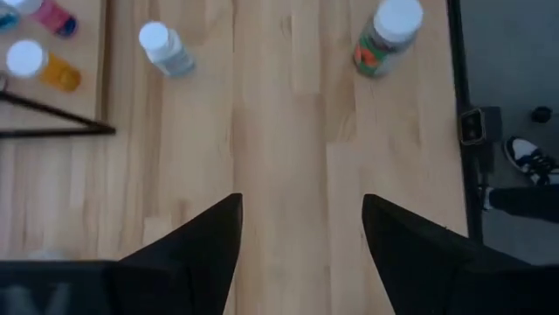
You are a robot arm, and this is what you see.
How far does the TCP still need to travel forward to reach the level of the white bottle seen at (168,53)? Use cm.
about 30.3 centimetres
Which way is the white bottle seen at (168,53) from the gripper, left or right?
left
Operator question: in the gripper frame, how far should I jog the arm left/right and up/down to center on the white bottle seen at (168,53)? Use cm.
left: 16.2 centimetres, then up: 6.1 centimetres
